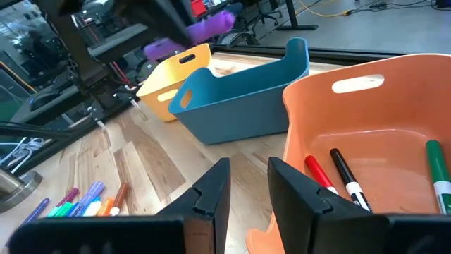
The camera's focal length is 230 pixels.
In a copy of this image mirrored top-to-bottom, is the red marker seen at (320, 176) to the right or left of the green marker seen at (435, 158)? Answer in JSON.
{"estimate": "left"}

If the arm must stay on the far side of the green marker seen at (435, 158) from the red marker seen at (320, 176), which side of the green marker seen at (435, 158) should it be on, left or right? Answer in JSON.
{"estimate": "right"}

